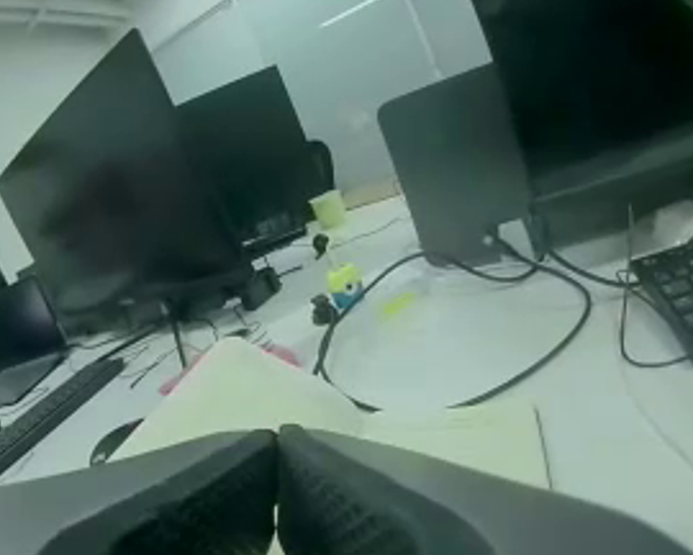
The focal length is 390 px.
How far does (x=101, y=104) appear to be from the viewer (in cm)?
45.5

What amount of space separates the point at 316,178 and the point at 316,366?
76.3 cm

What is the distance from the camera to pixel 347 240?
93.7 centimetres

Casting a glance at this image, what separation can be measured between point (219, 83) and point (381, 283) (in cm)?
331.6

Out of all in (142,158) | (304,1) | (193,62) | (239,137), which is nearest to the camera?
(142,158)

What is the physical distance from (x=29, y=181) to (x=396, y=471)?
0.867 m

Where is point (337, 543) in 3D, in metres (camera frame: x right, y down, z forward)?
(0.000, 0.061, 0.083)

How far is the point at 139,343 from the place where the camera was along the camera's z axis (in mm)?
744

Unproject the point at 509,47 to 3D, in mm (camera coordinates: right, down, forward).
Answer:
(152, -197, 308)

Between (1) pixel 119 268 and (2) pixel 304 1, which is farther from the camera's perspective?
(2) pixel 304 1

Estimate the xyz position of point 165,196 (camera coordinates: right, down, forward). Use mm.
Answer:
(-251, -112, 496)

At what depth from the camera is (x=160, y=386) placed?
0.539 metres

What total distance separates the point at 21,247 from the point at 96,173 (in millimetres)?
2574

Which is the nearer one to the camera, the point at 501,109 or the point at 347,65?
the point at 501,109

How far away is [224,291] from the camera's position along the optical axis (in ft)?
2.426

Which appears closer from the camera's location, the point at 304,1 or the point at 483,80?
the point at 483,80

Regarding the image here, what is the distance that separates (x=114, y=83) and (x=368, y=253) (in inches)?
21.91

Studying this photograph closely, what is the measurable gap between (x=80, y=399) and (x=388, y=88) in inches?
114.50

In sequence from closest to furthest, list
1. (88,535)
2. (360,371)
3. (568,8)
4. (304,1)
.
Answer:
1. (88,535)
2. (568,8)
3. (360,371)
4. (304,1)

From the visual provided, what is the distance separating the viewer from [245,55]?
9.666 ft

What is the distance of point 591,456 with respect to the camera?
241 mm

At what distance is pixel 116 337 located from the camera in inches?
32.43

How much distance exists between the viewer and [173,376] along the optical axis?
559 millimetres
